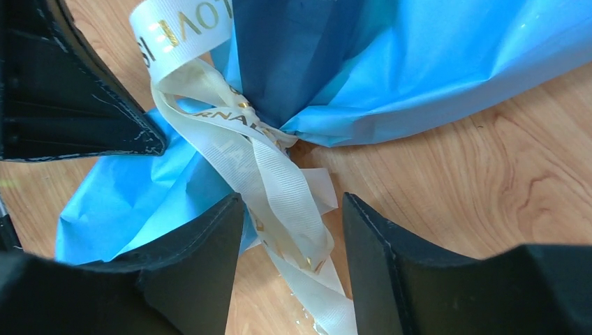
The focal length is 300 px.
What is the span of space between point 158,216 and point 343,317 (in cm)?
11.7

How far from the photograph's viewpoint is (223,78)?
0.147 metres

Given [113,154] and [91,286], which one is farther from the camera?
[113,154]

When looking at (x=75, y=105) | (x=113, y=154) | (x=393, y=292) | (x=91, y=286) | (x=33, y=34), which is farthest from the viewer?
(x=113, y=154)

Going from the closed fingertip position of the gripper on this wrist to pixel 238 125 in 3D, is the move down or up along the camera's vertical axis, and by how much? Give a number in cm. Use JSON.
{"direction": "up", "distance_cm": 3.6}

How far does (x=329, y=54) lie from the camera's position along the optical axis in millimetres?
142

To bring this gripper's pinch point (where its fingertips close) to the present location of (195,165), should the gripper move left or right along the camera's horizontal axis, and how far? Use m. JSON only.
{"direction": "left", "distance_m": 0.041}

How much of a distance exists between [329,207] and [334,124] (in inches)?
2.33

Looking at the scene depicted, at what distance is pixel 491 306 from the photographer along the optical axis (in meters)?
0.042

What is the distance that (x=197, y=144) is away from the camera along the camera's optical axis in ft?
0.454

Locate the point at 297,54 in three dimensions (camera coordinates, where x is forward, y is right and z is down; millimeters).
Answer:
(135, 2, -51)

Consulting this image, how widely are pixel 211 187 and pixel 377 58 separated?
103mm

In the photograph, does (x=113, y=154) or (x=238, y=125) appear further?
(x=113, y=154)

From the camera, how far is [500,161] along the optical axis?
16.7cm

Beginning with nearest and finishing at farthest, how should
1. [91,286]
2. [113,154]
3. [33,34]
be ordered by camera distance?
[91,286]
[33,34]
[113,154]

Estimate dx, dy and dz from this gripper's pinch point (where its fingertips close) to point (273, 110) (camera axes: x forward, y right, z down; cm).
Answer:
(0.8, -0.4, -4.7)

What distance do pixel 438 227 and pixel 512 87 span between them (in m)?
0.086

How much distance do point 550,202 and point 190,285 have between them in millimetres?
185

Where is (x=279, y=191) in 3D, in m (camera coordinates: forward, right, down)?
(0.137, -0.006, 0.012)

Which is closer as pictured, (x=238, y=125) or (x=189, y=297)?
(x=189, y=297)

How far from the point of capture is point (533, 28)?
0.102m

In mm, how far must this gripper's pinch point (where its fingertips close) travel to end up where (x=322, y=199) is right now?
39

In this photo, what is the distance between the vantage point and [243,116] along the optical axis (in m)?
0.142

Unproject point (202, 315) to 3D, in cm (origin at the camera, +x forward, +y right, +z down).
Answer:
(8.7, -2.7, 4.4)

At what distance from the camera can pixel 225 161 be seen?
0.140 meters

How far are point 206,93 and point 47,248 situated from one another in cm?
24.2

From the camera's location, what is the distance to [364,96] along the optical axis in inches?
6.03
